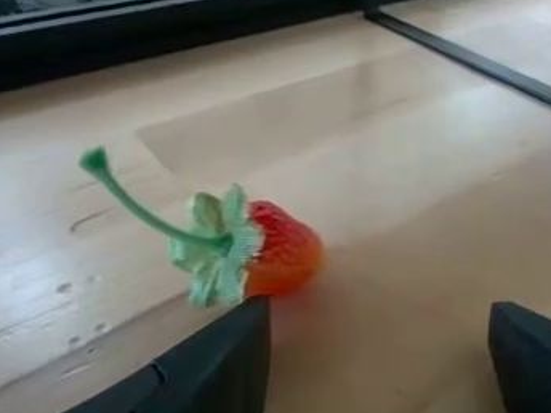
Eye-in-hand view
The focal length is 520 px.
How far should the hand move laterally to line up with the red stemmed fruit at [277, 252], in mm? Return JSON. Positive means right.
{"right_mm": -23}
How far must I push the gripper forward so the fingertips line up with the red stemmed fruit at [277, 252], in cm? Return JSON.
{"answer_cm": 1.4}
